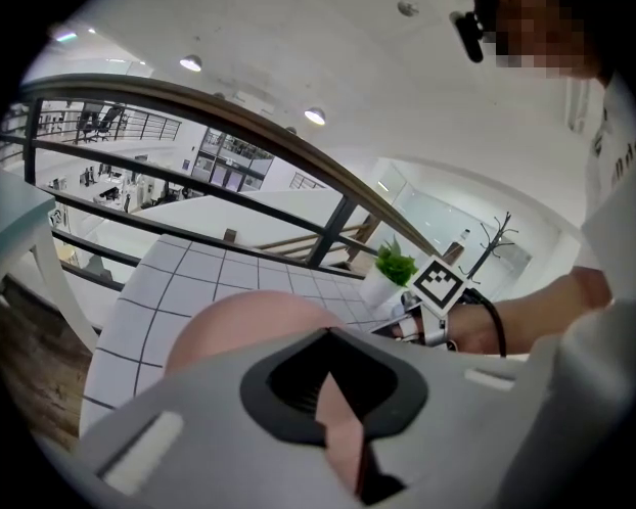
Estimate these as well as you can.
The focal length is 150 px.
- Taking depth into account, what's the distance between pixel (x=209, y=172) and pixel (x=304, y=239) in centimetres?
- Just about 608 cm.
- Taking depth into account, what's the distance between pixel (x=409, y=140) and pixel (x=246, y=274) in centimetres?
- Just about 315 cm.
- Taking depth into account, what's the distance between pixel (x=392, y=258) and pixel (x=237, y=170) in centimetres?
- Just about 745 cm.
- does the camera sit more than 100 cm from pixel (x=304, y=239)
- yes
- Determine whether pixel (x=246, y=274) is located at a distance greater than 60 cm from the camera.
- no
